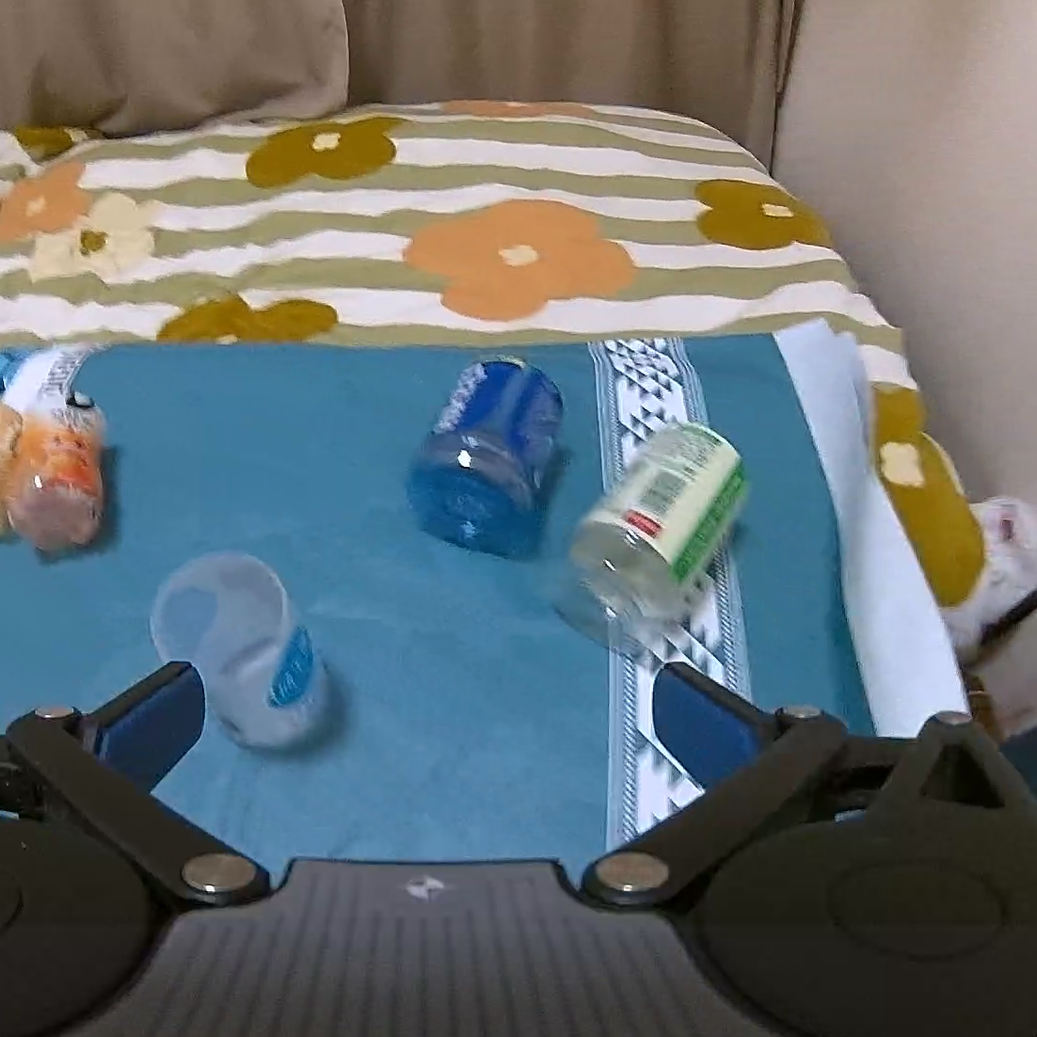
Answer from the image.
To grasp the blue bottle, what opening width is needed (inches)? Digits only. 2.7
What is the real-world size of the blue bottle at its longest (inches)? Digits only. 4.1
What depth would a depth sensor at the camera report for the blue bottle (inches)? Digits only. 13.4
